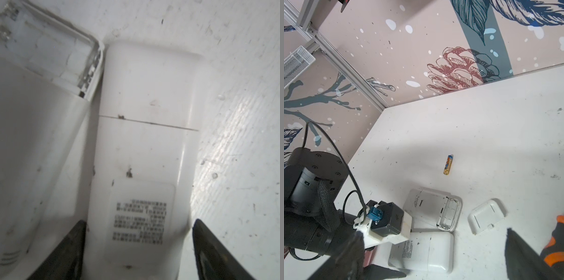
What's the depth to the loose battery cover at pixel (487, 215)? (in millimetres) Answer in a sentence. The range from the camera to the loose battery cover at pixel (487, 215) is 264 mm.
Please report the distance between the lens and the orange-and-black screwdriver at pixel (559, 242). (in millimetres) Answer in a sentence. The camera sees the orange-and-black screwdriver at pixel (559, 242) at a depth of 183 mm.
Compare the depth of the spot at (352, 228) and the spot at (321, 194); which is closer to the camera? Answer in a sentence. In this photo, of the spot at (352, 228) and the spot at (321, 194), the one closer to the camera is the spot at (321, 194).
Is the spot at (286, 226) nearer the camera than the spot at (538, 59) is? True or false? true
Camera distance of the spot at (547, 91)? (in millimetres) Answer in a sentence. The range from the camera to the spot at (547, 91) is 327 mm.
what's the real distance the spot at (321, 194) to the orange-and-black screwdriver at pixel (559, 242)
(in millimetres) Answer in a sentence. Measured point to point, the spot at (321, 194) and the orange-and-black screwdriver at pixel (559, 242) are 286 mm apart.
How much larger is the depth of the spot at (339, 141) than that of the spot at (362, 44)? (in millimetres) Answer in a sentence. The camera's distance to the spot at (339, 141) is greater than its distance to the spot at (362, 44) by 132 mm.
